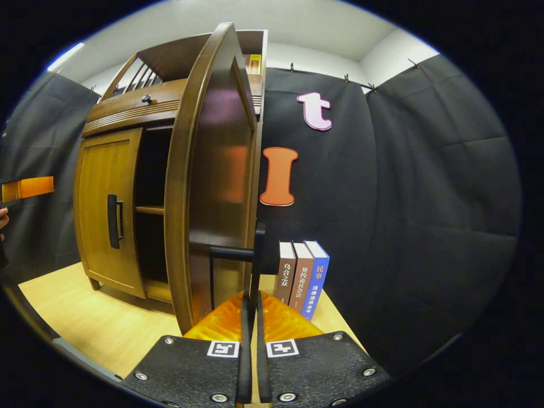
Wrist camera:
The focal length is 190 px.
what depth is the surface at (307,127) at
849 millimeters, roughly.
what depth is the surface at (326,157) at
864 millimeters, roughly.
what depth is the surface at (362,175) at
884 millimeters, roughly.
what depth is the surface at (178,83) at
321 millimeters, roughly.
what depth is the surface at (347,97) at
874 millimeters, roughly.
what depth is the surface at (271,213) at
847 millimeters, roughly.
